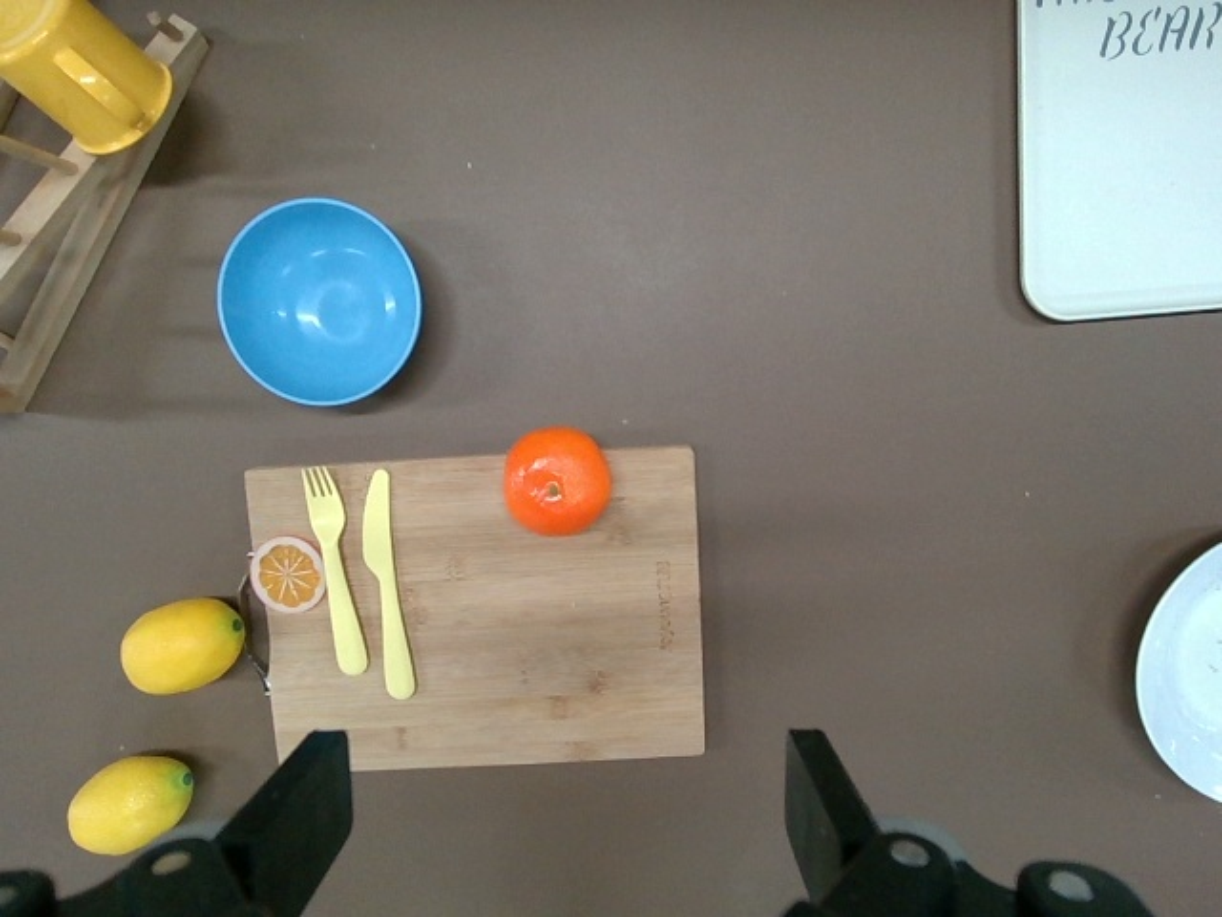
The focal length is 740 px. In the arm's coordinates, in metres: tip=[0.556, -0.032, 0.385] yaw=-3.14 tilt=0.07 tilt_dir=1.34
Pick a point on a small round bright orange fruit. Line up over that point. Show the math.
Small round bright orange fruit: pixel (558, 476)
Spot straight below the gripper: (609, 482)
Error right in the picture ≈ -0.033 m
Error up in the picture ≈ 0.008 m
Picture right, in the arm's axes = (cos(yaw), sin(yaw)) = (cos(-3.14), sin(-3.14)) = (-1.000, -0.002)
Picture up, in the arm's axes = (-sin(yaw), cos(yaw)) = (0.002, -1.000)
Move = error right × picture right + error up × picture up = -0.033 × (-1.000, -0.002) + 0.008 × (0.002, -1.000) = (0.033, -0.008) m
New position = tip + move = (0.556, -0.032) + (0.033, -0.008) = (0.589, -0.040) m
Length of the move = √(0.033² + (-0.008)²) = 0.034 m
Lined up already (within 0.02 m)? 0.034 ≥ 0.02, so no
